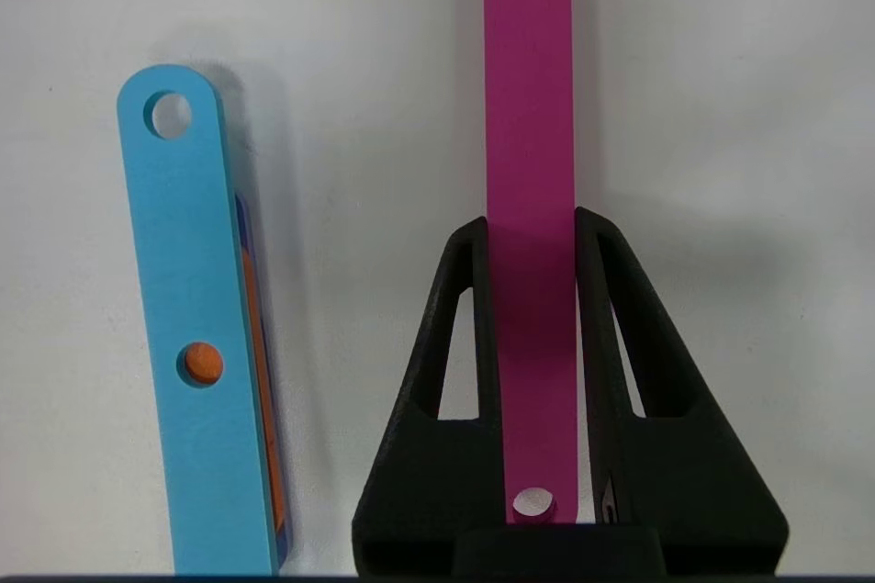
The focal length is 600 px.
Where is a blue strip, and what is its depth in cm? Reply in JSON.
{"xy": [186, 308], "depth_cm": 12.0}
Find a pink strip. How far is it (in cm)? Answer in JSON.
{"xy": [530, 133], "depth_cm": 12.0}
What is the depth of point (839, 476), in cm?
13.3
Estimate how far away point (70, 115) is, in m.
0.13
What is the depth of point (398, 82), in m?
0.13
